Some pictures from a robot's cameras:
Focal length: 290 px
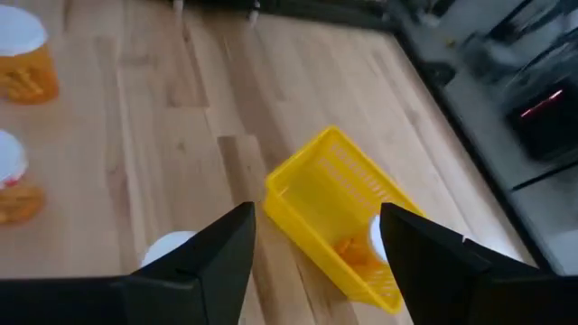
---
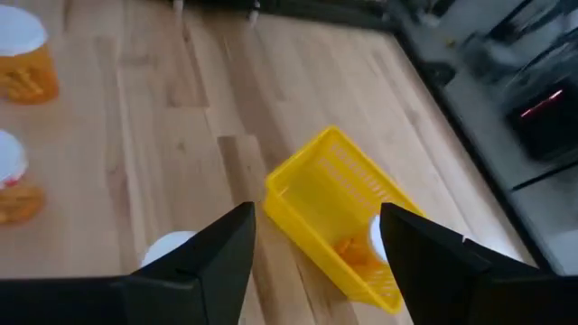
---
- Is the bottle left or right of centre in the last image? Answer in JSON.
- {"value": "left"}
